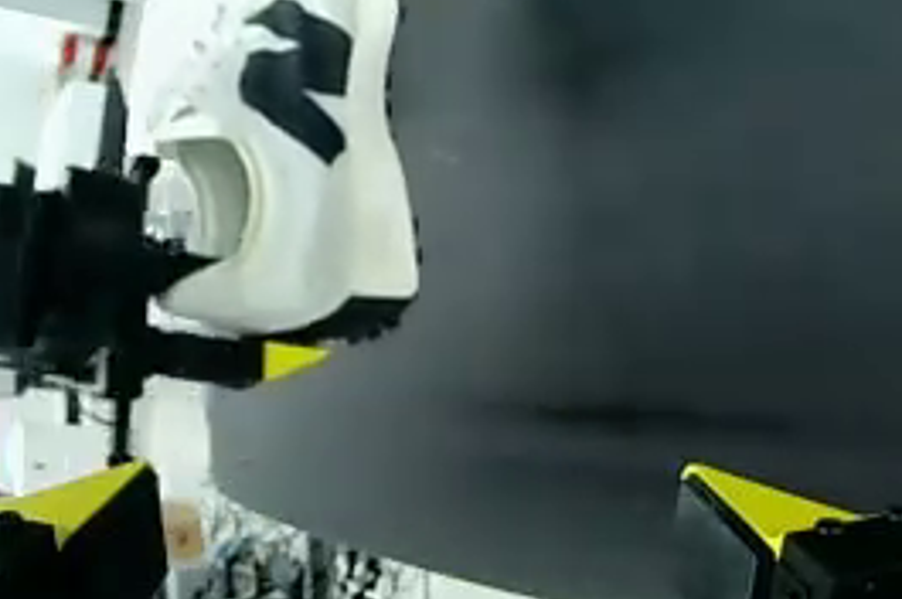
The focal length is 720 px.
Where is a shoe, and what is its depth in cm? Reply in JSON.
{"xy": [277, 185], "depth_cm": 33.9}
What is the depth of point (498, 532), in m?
0.51
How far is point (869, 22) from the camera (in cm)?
33.7
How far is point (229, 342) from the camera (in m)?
0.34
